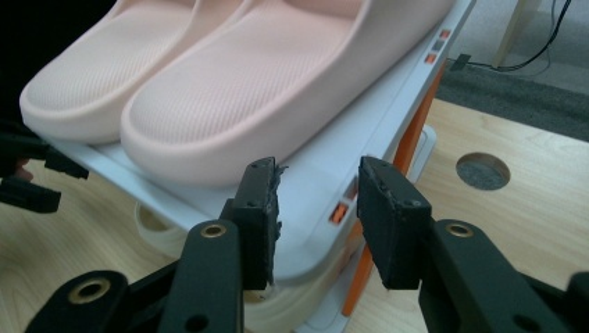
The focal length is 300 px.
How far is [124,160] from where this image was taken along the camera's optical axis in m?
0.162

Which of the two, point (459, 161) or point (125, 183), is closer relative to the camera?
point (125, 183)

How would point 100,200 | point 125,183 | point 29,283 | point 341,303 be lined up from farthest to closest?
point 100,200
point 29,283
point 341,303
point 125,183

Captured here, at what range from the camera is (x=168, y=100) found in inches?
5.60

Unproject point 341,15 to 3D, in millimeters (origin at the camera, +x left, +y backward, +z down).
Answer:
(-28, -181, -90)

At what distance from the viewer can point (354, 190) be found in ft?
0.394

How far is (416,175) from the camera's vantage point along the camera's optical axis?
31.0 centimetres

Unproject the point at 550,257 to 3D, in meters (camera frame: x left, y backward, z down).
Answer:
(-0.216, -0.252, 0.077)

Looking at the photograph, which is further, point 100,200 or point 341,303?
point 100,200

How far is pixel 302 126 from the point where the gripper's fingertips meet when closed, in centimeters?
3.6

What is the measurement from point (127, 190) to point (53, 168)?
22.4 centimetres

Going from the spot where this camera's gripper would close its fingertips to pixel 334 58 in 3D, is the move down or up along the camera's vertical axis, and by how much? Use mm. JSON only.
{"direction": "up", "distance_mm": 54}

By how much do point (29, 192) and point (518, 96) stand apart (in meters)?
1.523

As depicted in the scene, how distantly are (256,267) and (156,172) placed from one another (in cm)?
8.3

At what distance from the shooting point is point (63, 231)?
1.180ft

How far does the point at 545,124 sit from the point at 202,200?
1393 mm

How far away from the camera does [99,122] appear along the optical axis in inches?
6.48

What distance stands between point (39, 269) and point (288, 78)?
0.369m

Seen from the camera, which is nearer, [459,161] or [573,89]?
[459,161]

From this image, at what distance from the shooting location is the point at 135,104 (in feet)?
0.484

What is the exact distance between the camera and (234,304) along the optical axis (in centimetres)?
4.9

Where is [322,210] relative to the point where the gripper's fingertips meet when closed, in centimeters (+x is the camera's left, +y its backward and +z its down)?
(-0.3, -0.9, 1.1)

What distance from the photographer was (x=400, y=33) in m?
0.153

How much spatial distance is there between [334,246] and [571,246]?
266 millimetres

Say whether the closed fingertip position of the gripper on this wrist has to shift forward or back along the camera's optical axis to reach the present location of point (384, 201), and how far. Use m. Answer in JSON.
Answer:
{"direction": "back", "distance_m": 0.034}

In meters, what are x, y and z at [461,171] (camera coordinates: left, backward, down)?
(-0.180, -0.322, 0.006)

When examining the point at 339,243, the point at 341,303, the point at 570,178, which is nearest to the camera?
the point at 339,243
